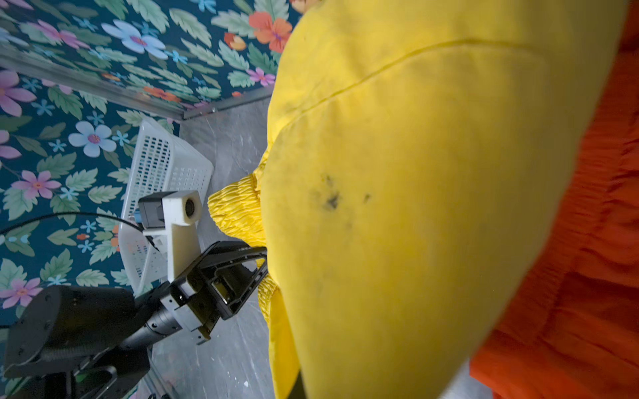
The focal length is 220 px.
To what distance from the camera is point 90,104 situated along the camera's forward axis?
60.5 centimetres

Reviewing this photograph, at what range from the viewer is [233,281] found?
0.250 m

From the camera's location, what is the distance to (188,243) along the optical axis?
9.63 inches

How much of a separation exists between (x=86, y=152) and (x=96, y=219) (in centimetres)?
17.6

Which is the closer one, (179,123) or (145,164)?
(145,164)

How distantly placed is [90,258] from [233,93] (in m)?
0.606

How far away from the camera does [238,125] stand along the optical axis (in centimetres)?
50.5

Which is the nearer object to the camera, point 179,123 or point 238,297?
point 238,297

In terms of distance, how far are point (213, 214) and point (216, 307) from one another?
101 mm

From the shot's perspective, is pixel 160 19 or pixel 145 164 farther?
pixel 145 164

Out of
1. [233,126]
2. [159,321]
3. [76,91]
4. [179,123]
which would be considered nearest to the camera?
[159,321]

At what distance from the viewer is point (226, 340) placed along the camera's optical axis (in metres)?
0.466

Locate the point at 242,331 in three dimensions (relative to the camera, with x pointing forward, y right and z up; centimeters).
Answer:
(43.6, -17.9, -25.5)

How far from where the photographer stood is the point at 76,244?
610 mm

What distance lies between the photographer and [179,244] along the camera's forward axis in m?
0.234

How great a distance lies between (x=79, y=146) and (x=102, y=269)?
0.331m

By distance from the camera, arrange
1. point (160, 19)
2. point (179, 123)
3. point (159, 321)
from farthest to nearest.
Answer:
point (179, 123), point (160, 19), point (159, 321)

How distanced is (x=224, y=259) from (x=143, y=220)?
0.287ft

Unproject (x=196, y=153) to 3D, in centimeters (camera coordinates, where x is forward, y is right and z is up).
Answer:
(52.2, -32.2, 8.6)

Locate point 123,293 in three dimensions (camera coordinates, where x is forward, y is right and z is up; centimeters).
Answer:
(23.2, -22.0, -9.8)

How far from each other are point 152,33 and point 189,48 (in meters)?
0.053

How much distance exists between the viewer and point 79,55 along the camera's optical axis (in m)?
0.471

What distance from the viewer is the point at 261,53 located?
0.378m
